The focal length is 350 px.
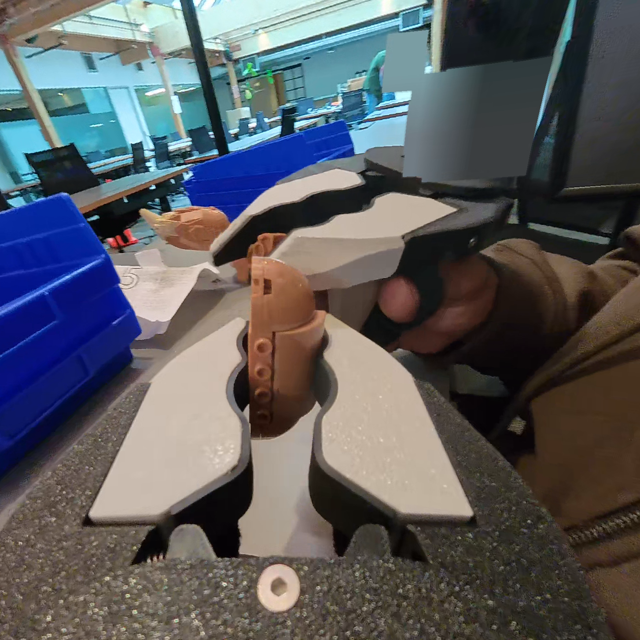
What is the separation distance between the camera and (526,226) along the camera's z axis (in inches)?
60.08

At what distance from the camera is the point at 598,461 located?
0.498 feet

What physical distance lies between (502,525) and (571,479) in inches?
4.87

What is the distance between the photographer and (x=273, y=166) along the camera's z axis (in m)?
0.68

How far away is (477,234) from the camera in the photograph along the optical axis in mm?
151

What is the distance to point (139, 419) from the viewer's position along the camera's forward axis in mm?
76

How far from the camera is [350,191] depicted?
0.544 feet

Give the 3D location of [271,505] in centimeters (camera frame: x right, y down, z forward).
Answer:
(-2.8, 10.1, 18.3)

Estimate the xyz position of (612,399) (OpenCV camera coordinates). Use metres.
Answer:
(0.120, 0.034, 0.162)

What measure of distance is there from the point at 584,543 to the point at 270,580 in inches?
5.70

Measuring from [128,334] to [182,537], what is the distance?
0.29 meters

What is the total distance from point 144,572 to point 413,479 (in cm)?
4.9

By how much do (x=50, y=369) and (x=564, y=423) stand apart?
308 millimetres

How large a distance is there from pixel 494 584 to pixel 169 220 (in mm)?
418

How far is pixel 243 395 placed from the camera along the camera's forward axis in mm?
100

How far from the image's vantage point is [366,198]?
0.19m

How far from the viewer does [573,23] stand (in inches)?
23.53

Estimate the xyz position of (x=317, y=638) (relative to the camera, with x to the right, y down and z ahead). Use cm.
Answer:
(-0.1, 4.0, 4.2)
